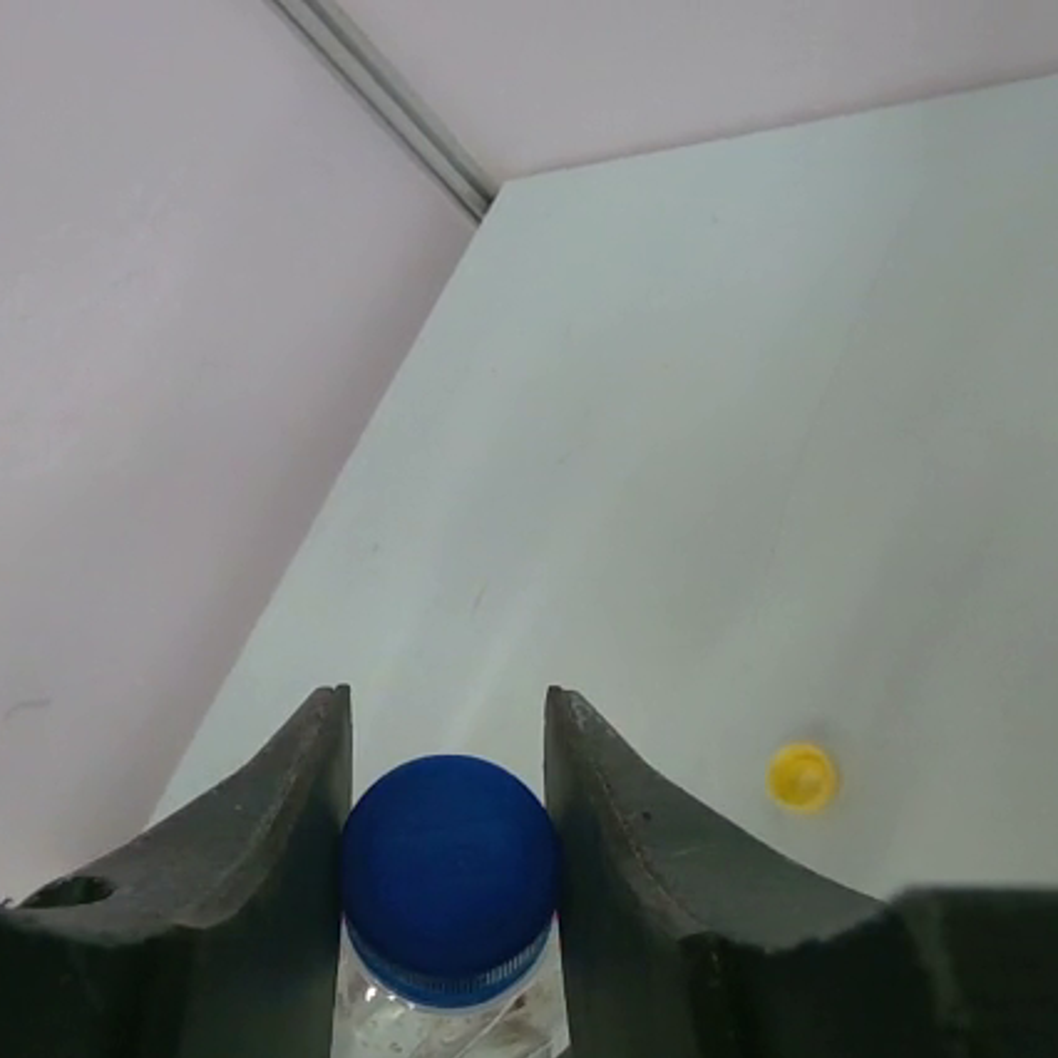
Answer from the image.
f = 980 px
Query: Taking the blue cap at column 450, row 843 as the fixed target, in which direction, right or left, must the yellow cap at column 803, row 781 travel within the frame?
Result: Left.
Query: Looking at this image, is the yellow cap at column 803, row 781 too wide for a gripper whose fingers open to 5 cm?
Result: No.
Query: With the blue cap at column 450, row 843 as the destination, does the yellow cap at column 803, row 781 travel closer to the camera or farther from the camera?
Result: Closer.
